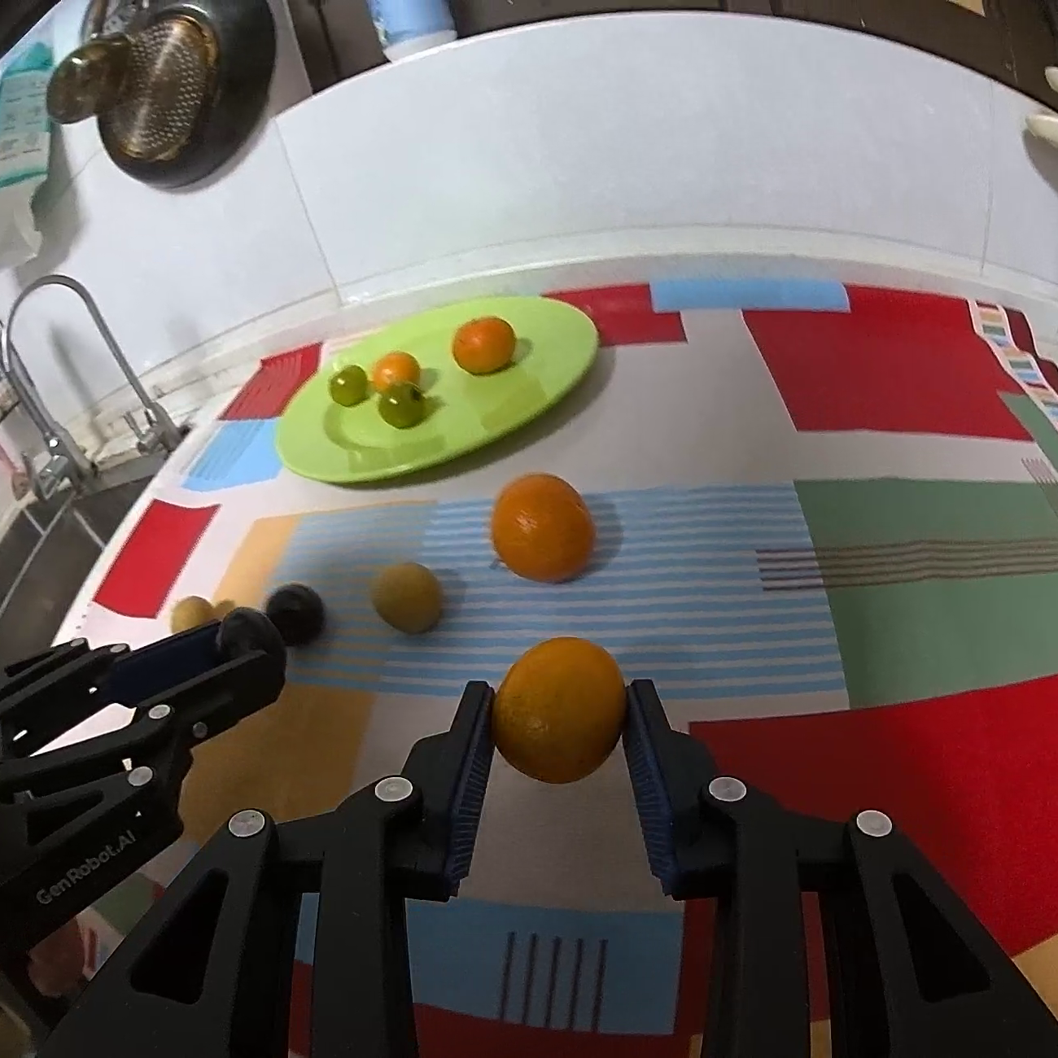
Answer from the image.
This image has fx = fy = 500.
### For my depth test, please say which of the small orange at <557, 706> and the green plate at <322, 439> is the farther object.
The green plate.

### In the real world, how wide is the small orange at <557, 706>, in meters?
0.028 m.

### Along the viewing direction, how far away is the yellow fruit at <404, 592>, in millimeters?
178 mm.

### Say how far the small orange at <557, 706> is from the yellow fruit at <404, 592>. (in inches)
3.9 in.

